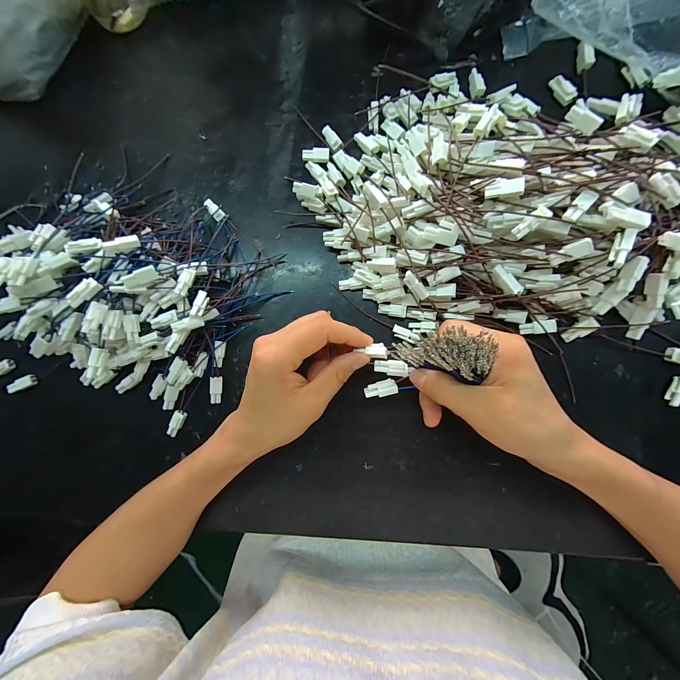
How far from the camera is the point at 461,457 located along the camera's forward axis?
0.823ft

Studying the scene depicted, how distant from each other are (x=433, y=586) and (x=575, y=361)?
8.71 inches

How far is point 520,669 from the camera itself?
18.1 cm

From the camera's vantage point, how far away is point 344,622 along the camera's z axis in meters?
0.207

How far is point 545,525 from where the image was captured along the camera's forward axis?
0.795 ft

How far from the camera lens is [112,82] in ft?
1.107

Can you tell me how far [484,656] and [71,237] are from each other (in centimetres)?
43.1

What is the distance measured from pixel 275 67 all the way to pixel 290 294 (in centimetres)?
23.4

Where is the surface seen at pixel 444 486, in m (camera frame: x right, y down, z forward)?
(0.091, 0.127, 0.253)

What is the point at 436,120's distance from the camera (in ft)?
0.827

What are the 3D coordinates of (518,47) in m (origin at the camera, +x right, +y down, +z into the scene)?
(0.156, -0.258, 0.256)

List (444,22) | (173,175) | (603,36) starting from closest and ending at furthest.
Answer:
1. (603,36)
2. (444,22)
3. (173,175)

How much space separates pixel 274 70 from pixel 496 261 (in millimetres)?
293

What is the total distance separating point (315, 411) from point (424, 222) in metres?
0.173

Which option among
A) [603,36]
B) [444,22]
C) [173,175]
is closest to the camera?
[603,36]

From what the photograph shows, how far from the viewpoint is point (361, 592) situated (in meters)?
0.237

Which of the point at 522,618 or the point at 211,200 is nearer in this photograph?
the point at 522,618

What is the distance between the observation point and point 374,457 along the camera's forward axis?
262 mm

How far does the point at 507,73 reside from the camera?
26.7 centimetres

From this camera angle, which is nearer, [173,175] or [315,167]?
[315,167]

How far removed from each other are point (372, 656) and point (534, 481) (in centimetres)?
17.4

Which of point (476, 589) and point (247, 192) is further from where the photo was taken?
point (247, 192)

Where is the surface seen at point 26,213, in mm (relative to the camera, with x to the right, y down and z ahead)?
(-323, -131, 300)
